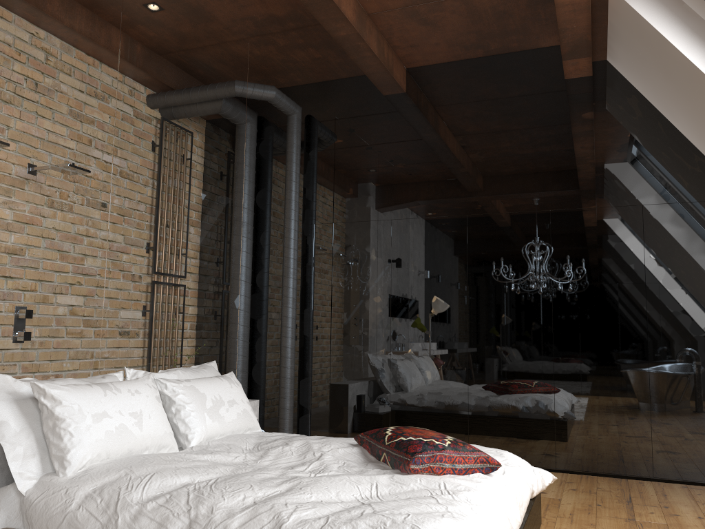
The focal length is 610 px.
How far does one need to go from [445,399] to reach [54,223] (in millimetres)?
3217

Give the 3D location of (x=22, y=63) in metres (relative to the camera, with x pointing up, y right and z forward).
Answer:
(0.99, -1.63, 3.02)

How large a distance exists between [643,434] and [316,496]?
3138 mm

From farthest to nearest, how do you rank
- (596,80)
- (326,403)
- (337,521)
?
1. (326,403)
2. (596,80)
3. (337,521)

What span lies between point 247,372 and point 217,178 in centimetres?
189

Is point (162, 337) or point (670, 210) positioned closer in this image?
point (162, 337)

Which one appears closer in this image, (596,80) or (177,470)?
(177,470)

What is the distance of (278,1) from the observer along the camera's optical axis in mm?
4393

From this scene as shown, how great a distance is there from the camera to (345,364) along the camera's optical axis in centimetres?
534

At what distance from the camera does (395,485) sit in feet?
7.99

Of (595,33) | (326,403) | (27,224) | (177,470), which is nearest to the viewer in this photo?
(177,470)

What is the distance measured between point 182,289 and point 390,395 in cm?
203

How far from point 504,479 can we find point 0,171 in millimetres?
2730

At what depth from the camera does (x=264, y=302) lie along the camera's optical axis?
571 centimetres

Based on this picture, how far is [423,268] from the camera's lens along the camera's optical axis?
5.18m

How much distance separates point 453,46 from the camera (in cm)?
502

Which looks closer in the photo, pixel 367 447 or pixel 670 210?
pixel 367 447

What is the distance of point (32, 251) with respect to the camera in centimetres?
304

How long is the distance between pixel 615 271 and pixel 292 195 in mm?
2743

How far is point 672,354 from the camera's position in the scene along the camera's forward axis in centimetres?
441

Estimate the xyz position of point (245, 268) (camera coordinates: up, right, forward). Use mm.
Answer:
(-41, -978, 5579)

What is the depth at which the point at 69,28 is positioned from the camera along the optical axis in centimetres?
330

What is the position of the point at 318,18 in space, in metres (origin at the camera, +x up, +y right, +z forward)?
(1.68, -0.23, 4.19)
